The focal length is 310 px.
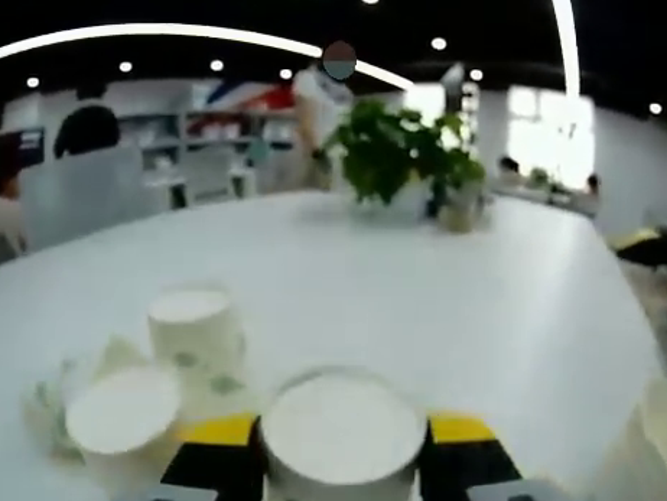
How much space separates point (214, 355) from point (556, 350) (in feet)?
1.014

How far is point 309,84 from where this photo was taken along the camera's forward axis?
138.2 centimetres

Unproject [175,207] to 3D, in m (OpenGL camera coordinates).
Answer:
(-1.424, 0.425, -2.520)

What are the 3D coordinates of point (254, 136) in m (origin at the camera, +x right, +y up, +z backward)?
(-1.431, 2.133, -5.302)

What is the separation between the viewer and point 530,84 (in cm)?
401.0

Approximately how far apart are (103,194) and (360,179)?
78.3cm

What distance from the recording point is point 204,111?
179.92 inches

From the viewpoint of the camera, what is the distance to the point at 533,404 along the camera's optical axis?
177 mm

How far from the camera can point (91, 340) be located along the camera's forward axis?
0.794 feet

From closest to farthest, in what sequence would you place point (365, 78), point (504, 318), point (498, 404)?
1. point (498, 404)
2. point (504, 318)
3. point (365, 78)

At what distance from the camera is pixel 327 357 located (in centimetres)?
24.6

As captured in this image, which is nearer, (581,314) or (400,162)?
(581,314)

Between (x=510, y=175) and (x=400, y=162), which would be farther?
(x=510, y=175)

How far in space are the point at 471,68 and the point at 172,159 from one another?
5.027 m

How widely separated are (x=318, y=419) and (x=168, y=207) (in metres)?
2.841

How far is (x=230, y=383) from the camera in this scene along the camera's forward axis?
0.155 m

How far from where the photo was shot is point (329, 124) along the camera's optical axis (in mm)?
1436

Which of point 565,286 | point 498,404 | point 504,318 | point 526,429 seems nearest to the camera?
point 526,429

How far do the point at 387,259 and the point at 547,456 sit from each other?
1.247 feet

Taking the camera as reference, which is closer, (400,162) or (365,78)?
(400,162)

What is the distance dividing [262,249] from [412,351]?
1.140 feet

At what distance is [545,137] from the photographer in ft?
13.416

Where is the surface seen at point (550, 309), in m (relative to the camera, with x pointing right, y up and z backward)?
(0.285, -0.068, -0.324)
